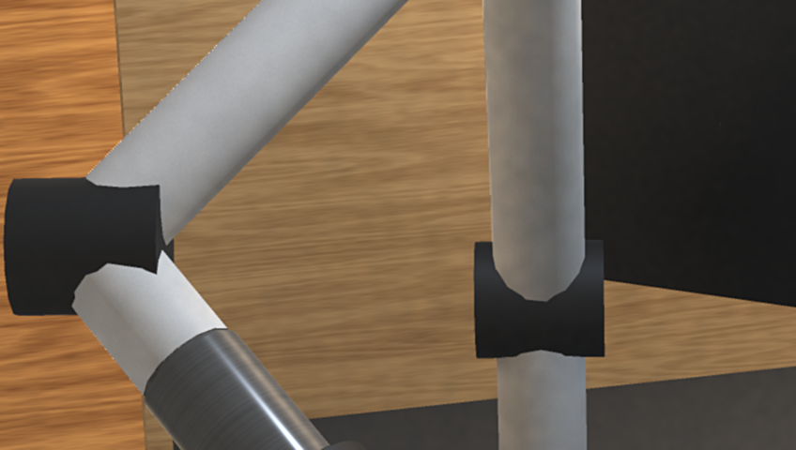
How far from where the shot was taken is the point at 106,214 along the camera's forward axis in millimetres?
1301

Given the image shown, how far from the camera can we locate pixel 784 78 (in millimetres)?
1581

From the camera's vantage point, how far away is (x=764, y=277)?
162.5 centimetres

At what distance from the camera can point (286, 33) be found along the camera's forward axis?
132.7 centimetres

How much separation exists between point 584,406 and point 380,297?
310 mm

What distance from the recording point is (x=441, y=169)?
183.8 cm

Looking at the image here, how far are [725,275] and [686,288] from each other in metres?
0.024

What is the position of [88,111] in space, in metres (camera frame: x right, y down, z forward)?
(-0.307, -0.113, 3.115)

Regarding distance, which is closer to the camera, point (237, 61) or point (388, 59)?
point (237, 61)

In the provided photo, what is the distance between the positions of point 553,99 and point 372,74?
36.9 centimetres

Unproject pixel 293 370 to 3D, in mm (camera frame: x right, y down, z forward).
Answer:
(-62, 87, 1866)

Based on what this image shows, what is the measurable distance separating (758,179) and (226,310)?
1.243 ft

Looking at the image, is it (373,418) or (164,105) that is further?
(373,418)

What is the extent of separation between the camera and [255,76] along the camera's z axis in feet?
4.340

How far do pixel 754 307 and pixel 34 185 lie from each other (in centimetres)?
69.9

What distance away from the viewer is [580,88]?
1.468 metres

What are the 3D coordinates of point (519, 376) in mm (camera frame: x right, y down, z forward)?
(60, 75, 1553)

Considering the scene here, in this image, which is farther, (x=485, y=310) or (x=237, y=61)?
(x=485, y=310)

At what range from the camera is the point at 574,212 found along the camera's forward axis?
59.25 inches

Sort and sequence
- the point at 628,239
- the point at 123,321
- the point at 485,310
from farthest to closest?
the point at 628,239 > the point at 485,310 > the point at 123,321

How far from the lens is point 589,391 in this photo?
1.831 meters

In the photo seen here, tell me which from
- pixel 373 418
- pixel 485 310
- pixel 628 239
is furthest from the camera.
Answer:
pixel 373 418

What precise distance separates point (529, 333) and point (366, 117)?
0.316 metres
